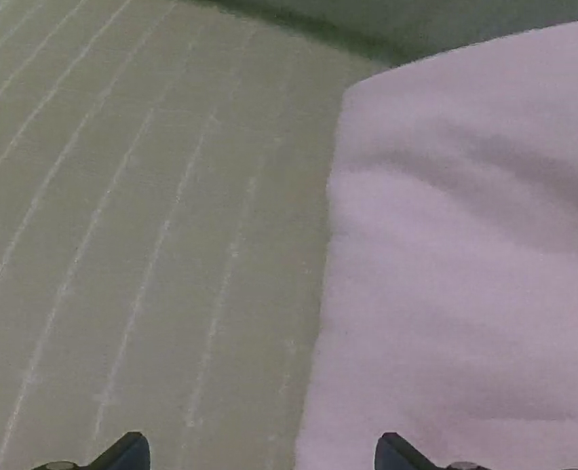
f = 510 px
Q: What depth does the camera see pixel (136, 414) at (inches)? Digits only.
A: 8.5
Q: Where in the image can you see the green grid-patterned bed sheet?
A: (60, 210)
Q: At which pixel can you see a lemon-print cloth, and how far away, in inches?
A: Not visible
